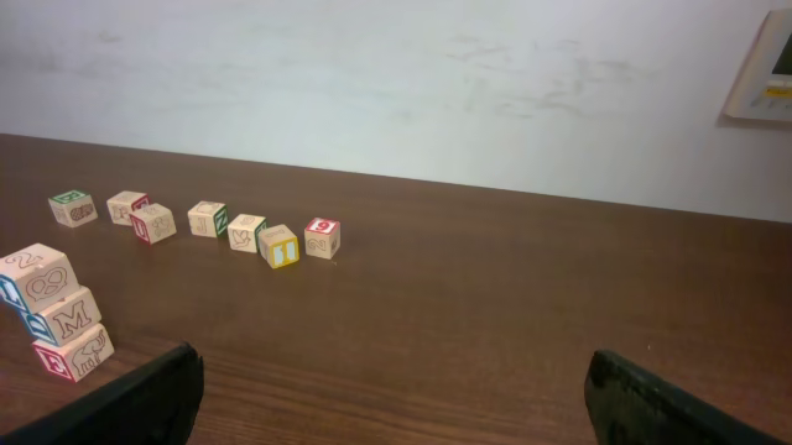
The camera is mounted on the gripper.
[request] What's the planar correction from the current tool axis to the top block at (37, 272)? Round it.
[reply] Left by 22 cm and down by 6 cm
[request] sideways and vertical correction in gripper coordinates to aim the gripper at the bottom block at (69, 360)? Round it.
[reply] Left by 22 cm and down by 13 cm
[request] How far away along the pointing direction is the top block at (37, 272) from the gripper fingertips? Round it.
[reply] Around 14 cm
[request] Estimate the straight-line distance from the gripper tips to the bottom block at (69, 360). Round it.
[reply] Around 29 cm
